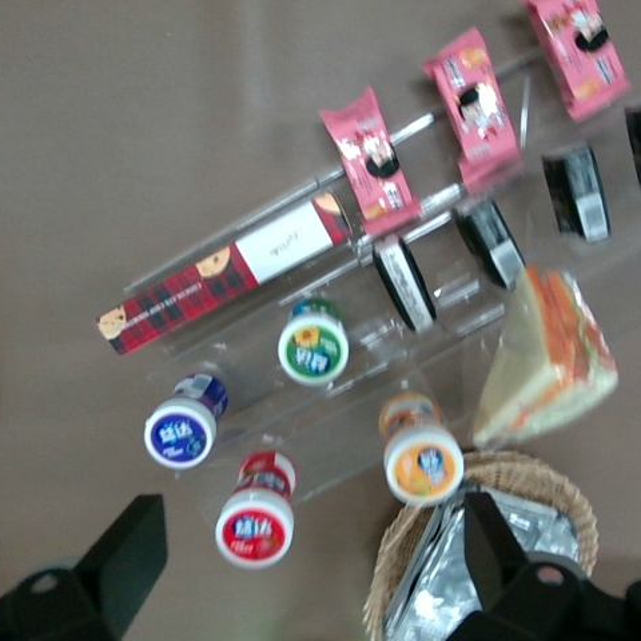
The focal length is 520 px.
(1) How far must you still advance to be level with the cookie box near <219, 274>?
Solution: About 11.6 in.
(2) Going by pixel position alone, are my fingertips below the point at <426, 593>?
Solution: No.
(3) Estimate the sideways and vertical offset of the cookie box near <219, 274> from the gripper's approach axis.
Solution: Left 4.1 in and up 2.2 in.
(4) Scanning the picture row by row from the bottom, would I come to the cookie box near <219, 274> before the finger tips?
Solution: No.
